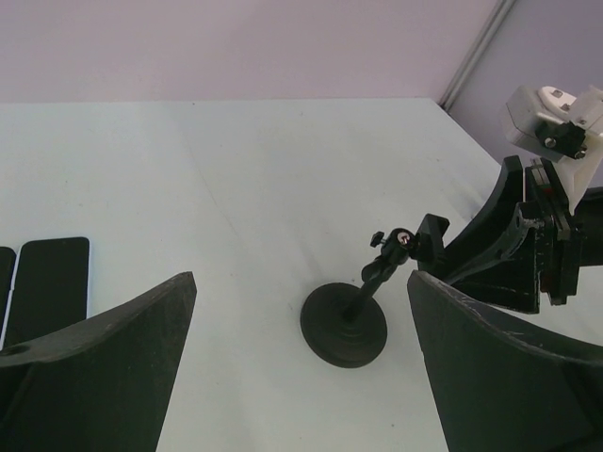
The distance between the lens and pixel (201, 419) is 14.2 inches.
Comparing how far pixel (414, 24) and pixel (116, 122) are from the camera, the farther is pixel (414, 24).
The vector from pixel (414, 24) to pixel (334, 363) has a length of 28.2 inches.
The estimated distance from pixel (411, 143) to pixel (545, 423) is 31.2 inches.
The camera's distance to pixel (334, 363) comes out to 17.0 inches.
